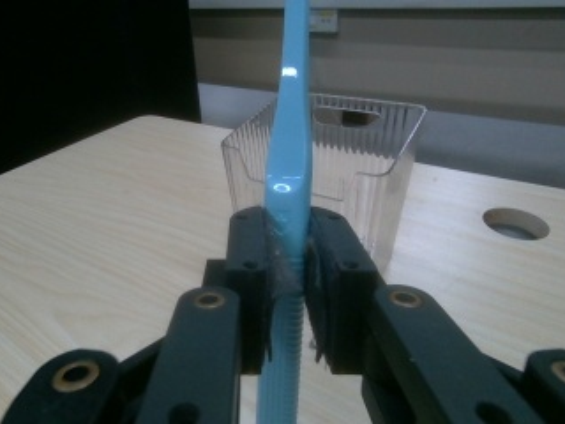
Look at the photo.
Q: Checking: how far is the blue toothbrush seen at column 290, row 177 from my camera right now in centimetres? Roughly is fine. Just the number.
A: 9
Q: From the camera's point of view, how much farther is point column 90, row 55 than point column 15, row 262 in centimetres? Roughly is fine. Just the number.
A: 94
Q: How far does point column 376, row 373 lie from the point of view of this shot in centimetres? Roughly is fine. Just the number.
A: 7
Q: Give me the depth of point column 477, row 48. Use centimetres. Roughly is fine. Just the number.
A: 126
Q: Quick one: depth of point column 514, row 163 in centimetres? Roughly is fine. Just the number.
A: 182
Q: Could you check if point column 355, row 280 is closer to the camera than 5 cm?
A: no
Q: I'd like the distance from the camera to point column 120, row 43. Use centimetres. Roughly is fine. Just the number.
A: 132
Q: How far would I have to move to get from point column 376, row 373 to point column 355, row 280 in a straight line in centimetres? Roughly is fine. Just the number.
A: 2
